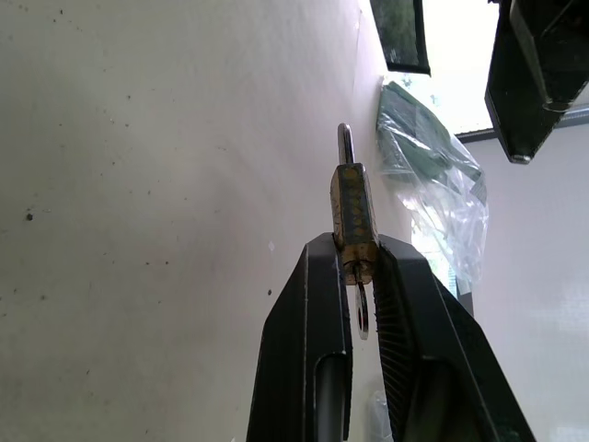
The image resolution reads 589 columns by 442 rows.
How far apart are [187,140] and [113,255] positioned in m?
0.062

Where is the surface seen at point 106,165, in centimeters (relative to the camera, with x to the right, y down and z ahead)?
(-6.0, -1.8, 11.7)

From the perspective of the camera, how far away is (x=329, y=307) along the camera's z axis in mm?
67

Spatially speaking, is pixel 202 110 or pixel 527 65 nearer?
pixel 527 65

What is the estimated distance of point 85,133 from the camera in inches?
4.39

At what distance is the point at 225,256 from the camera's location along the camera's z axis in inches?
6.70

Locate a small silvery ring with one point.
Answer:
(362, 313)

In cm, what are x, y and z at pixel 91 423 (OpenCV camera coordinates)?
(-5.7, 5.8, 10.2)

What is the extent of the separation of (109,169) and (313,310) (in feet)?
0.290

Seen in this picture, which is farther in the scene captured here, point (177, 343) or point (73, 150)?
point (177, 343)

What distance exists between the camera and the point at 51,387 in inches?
3.71

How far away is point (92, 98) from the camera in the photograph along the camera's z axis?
0.375 feet

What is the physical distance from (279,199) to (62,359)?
147 millimetres

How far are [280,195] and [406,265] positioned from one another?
156 mm

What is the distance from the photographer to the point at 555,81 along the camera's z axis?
9.9cm

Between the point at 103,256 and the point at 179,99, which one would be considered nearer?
the point at 103,256

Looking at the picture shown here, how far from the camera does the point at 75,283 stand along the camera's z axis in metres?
0.103

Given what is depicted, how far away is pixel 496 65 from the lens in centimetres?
12.0
